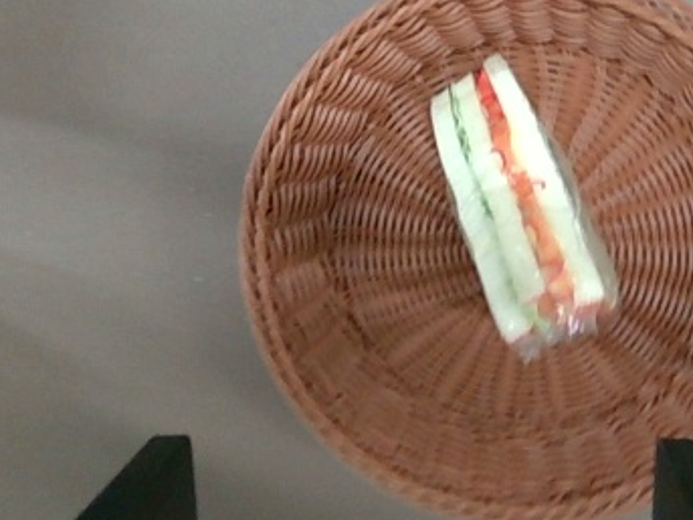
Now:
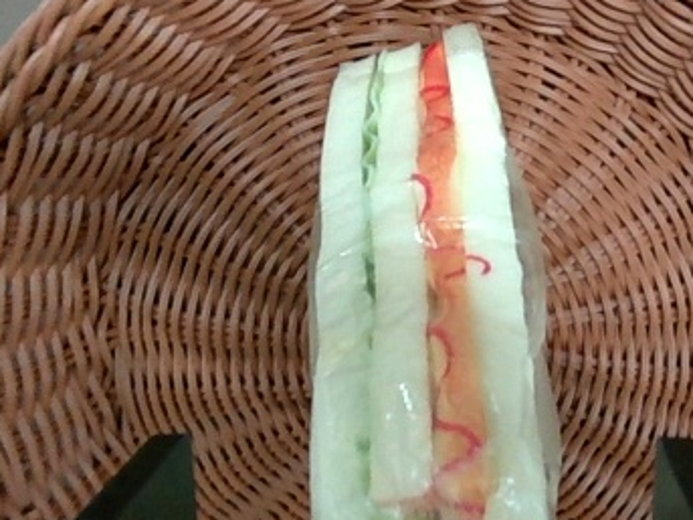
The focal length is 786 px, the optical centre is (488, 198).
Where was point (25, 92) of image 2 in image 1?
[274, 170]
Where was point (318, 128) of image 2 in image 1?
[428, 139]
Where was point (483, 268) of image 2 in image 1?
[541, 185]
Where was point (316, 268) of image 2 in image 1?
[457, 210]
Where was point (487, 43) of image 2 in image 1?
[509, 59]
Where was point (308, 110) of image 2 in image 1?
[419, 130]
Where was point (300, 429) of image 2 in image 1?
[469, 315]
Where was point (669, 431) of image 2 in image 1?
[689, 255]
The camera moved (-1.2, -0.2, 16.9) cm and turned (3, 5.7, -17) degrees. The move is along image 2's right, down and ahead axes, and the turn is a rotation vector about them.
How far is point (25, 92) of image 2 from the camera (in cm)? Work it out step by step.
Same point in image 1: (274, 170)
Lens distortion: small
Corrected for the turn = (274, 170) rotated by (-3, -5.7, 17) degrees = (201, 135)
Shift in x = 201 - 25 = 176 px
Pixels from centre = 201 - 488 = -287 px
Depth = (focal length * move right - pixels from centre * move ahead) / shift = (786 * (-1.2) - (-287) * 16.9) / 176 = (-943.2 - (-4850.3)) / 176 = 3907.1 / 176 = 22.2 cm
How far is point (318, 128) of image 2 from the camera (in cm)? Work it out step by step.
Same point in image 1: (428, 139)
Lens distortion: small
Corrected for the turn = (428, 139) rotated by (-3, -5.7, 17) degrees = (364, 153)
Shift in x = 364 - 318 = 46 px
Pixels from centre = 364 - 488 = -124 px
Depth = (focal length * move right - pixels from centre * move ahead) / shift = (786 * (-1.2) - (-124) * 16.9) / 46 = (-943.2 - (-2095.6)) / 46 = 1152.4 / 46 = 25.1 cm
